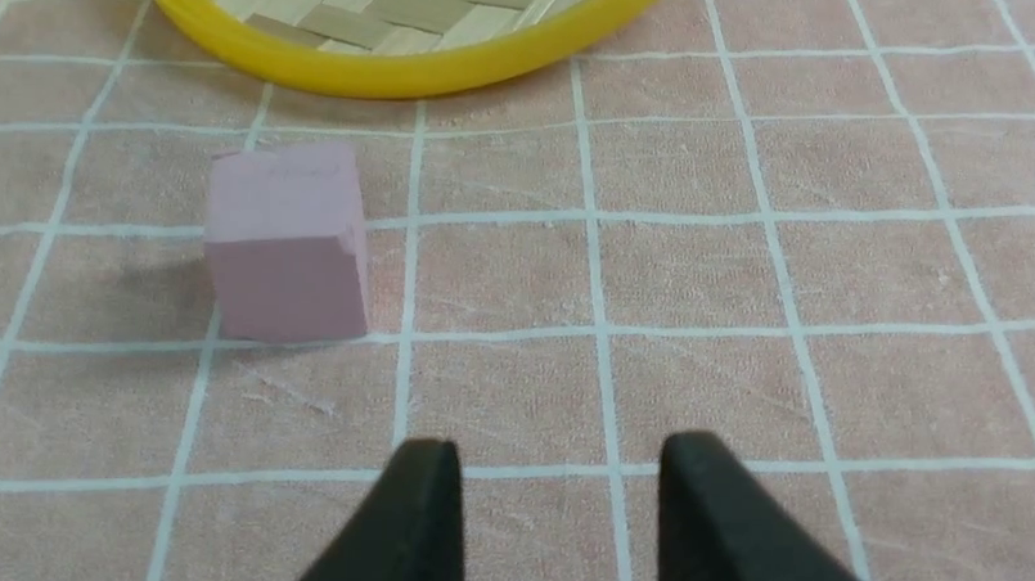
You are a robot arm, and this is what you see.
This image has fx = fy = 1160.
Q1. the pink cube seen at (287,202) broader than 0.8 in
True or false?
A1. True.

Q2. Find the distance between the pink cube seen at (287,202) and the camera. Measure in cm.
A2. ~27.2 cm.

